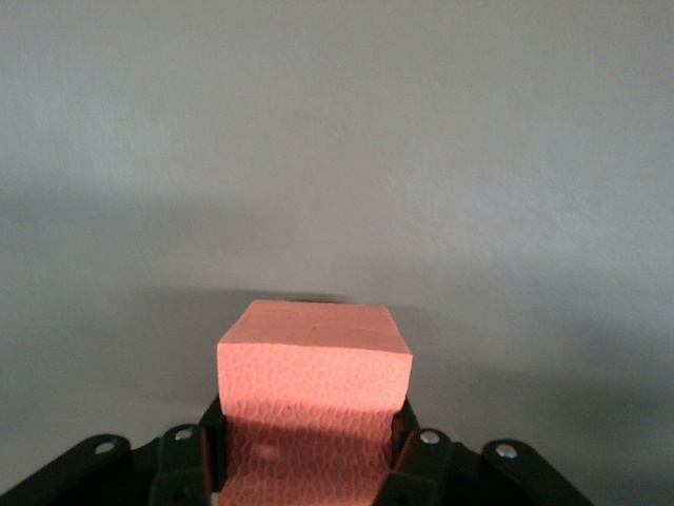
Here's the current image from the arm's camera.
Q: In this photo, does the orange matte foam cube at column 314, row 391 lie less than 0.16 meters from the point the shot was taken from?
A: yes
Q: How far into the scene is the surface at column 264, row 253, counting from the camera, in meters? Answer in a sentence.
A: The camera is separated from the surface at column 264, row 253 by 0.211 meters.
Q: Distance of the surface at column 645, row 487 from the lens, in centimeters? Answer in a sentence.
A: The distance between the lens and the surface at column 645, row 487 is 23.8 centimeters.
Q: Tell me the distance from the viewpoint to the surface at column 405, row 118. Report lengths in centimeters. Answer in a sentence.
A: The estimated depth of the surface at column 405, row 118 from the camera is 20.8 centimeters.
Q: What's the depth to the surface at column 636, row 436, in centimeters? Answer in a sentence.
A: The distance from the camera to the surface at column 636, row 436 is 23.5 centimeters.
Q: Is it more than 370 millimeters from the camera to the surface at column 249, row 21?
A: no
